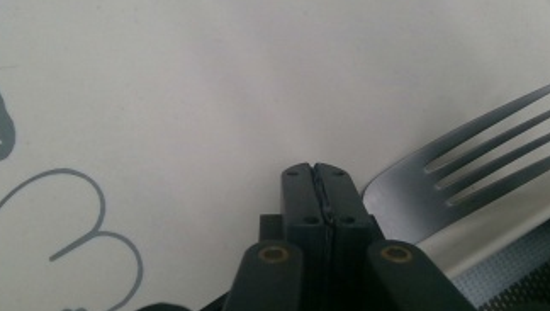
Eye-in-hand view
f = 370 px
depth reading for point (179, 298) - 11.0 cm
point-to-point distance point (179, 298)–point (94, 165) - 4.9 cm
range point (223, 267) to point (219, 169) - 3.0 cm
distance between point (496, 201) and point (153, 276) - 10.7 cm
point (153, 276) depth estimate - 11.1 cm
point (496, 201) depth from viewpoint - 11.1 cm
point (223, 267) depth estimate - 11.1 cm
